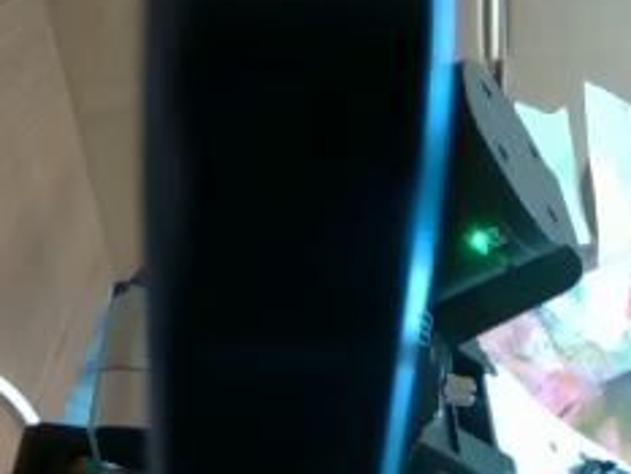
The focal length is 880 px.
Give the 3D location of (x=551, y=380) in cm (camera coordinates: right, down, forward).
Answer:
(27.5, 17.1, 107.4)

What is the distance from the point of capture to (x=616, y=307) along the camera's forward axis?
1.04 meters

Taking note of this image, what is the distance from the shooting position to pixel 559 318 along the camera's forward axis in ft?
3.41

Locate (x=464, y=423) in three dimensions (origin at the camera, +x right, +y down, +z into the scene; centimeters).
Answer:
(5.0, 6.4, 30.8)

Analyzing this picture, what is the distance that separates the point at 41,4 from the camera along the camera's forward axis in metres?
0.84

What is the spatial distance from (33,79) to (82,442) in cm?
67.3

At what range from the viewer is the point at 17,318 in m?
0.70

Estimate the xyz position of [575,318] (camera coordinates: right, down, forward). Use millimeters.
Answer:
(293, 94, 1042)

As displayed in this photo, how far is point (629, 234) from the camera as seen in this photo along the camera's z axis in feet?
3.25

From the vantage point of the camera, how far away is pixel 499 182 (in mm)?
233

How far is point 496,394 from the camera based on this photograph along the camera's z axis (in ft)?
1.10

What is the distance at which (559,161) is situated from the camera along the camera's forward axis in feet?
3.08

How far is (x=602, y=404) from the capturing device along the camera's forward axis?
3.623ft
